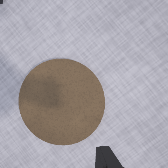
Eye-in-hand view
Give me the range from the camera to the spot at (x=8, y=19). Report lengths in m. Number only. 0.189
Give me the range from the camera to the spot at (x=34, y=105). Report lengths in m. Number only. 0.190
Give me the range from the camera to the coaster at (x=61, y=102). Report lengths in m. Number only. 0.190
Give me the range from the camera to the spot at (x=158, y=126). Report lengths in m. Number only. 0.196
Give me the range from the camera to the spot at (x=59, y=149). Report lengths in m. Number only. 0.196
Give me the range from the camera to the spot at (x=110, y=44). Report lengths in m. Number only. 0.191
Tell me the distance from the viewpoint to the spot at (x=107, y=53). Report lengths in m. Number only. 0.192
